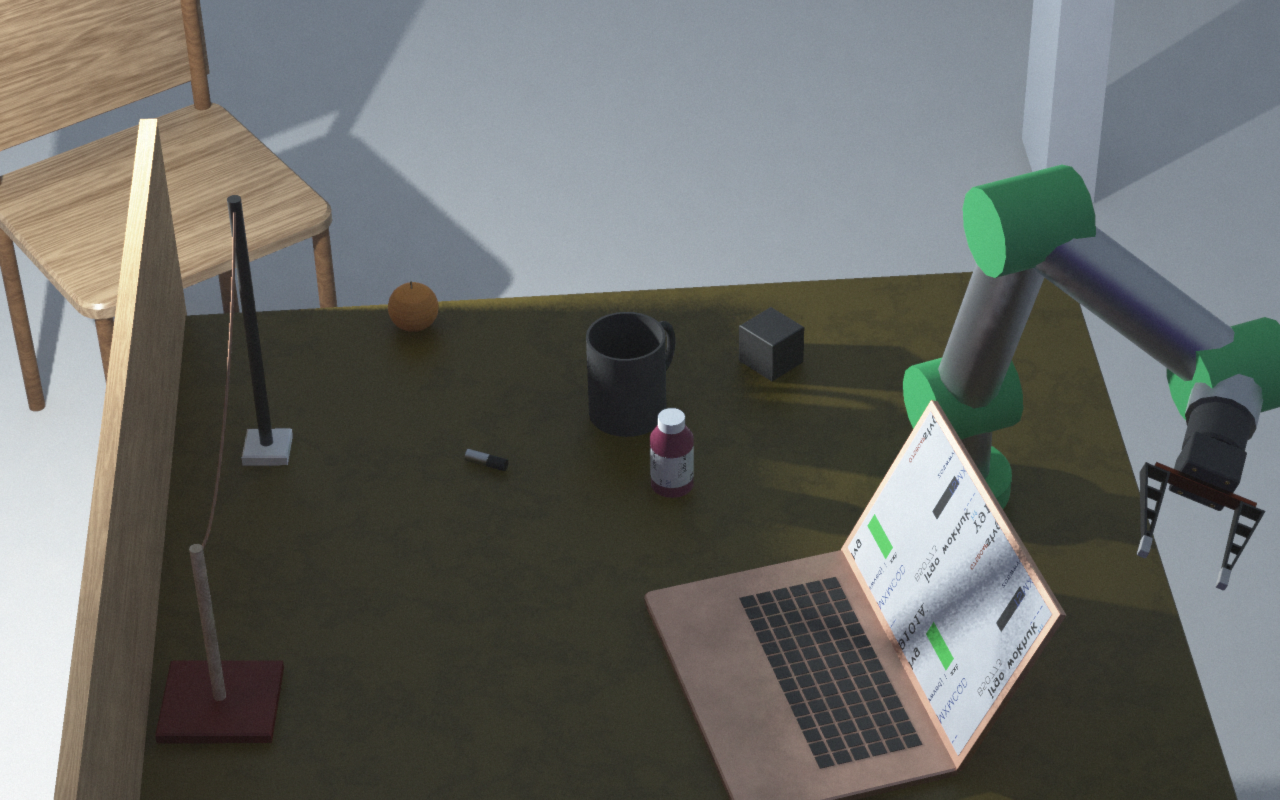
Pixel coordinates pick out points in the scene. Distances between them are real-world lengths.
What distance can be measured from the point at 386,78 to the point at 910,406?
8.640 feet

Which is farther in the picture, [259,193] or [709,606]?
[259,193]

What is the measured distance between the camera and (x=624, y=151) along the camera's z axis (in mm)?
5280

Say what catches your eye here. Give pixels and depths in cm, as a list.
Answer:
- laptop (866, 639): 294.2 cm
- battery (486, 459): 318.3 cm

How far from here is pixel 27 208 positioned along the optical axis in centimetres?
436.9

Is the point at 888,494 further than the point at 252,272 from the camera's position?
No

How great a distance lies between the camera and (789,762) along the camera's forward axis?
2808 mm

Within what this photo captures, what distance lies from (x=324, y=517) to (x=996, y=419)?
2.502ft

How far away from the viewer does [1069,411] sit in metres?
3.251

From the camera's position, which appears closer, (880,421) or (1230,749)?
(880,421)

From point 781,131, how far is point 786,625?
8.145 feet

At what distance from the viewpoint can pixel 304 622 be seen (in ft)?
9.831

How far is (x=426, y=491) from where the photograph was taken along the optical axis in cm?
316.0

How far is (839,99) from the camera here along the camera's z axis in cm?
540.7

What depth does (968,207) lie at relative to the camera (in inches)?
109.77

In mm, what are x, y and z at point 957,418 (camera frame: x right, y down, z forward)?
(345, 20, 3008)

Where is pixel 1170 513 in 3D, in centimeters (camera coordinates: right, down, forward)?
(85.4, 18.3, 445.2)

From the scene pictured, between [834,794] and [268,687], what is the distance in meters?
0.606
